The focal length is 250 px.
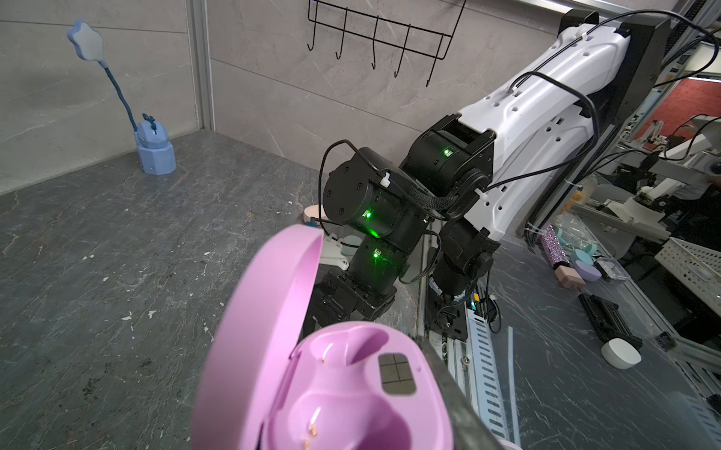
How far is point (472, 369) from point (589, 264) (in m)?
0.509

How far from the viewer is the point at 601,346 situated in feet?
1.562

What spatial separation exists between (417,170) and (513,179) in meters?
0.167

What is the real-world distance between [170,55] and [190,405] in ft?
2.456

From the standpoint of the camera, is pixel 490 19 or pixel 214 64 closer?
pixel 490 19

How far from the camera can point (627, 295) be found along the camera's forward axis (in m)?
0.621

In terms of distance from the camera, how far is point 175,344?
1.013 feet

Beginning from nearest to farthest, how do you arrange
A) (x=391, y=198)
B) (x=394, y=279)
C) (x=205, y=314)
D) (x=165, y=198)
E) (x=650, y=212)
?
(x=391, y=198) < (x=394, y=279) < (x=205, y=314) < (x=165, y=198) < (x=650, y=212)

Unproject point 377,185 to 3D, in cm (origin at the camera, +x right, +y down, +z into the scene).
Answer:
(1.5, -2.3, 21.5)

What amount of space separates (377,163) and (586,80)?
24.7cm

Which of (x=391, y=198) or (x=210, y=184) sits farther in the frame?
(x=210, y=184)

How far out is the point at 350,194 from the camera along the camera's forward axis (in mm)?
224

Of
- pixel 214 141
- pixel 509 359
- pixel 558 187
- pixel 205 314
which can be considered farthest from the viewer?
pixel 214 141

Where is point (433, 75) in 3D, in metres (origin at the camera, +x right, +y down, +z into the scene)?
(0.176, -0.308, 0.604)

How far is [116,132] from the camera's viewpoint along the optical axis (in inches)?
22.69

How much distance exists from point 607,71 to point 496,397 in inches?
15.77

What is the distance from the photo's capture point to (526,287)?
22.04 inches

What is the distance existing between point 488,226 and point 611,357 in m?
0.345

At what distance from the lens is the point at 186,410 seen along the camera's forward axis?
0.265 meters

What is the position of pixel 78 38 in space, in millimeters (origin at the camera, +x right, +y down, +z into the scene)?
(-406, -235, 362)

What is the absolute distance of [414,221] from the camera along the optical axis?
0.253 meters

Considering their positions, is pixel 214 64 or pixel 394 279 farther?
pixel 214 64

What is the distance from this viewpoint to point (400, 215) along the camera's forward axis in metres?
0.242
